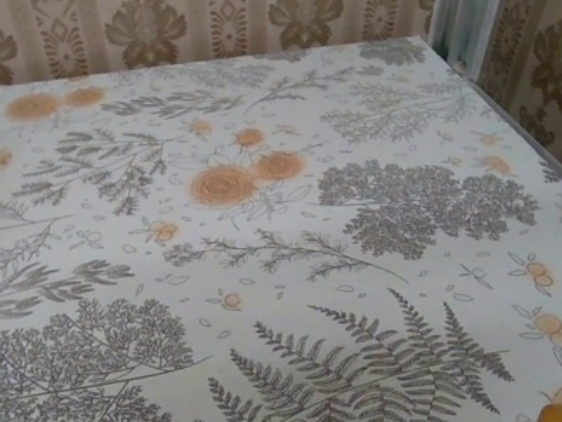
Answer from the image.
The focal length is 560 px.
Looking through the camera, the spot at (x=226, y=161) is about 15 inches away.
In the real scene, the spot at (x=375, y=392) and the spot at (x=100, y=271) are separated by 6 inches, point to point.
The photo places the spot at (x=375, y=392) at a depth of 10 inches.
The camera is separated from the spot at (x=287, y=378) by 10 inches.
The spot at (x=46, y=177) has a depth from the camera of 14 inches.
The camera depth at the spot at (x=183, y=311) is 11 inches.
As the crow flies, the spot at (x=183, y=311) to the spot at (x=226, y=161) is 5 inches.
